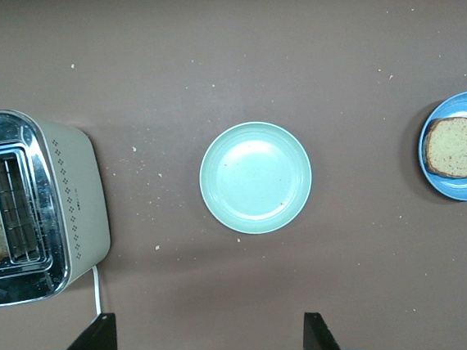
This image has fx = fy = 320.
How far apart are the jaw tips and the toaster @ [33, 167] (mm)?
343mm
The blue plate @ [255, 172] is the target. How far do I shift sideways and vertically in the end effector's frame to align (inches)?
right 2.1in and up 3.0in
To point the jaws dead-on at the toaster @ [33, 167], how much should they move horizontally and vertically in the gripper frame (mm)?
left 236mm and up 83mm
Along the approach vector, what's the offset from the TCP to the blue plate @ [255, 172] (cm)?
42.5cm
